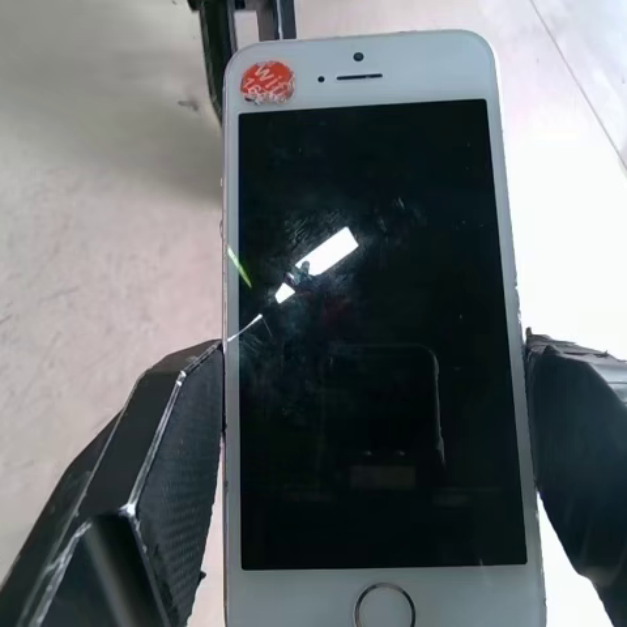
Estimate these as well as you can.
If the white smartphone at <380, 490> and the red sticker at <267, 81> swapped places, which way would the white smartphone at <380, 490> have to move across the image, right or left? -> left
Measuring in pixels up from the bottom edge of the photo, is the white smartphone at <380, 490> at a lesser height than the red sticker at <267, 81>? -> yes
